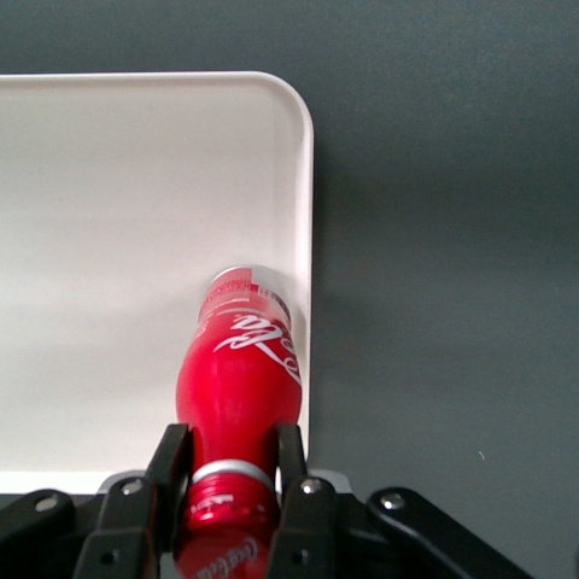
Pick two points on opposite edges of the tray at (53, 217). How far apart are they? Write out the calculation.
Real span ~ 27.6 cm
Edges: (88, 75), (88, 492)
Apparent span = 492 - 75 = 417 px
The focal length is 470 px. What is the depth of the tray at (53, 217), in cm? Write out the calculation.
Depth = focal length * real span / apparent span = 470 * 27.6 / 417 = 31.1 cm
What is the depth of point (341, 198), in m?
0.286
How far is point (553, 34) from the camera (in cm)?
26.8
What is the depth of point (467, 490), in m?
0.331
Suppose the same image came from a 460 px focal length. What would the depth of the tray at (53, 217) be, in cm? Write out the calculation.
Depth = focal length * real span / apparent span = 460 * 27.6 / 417 = 30.4 cm
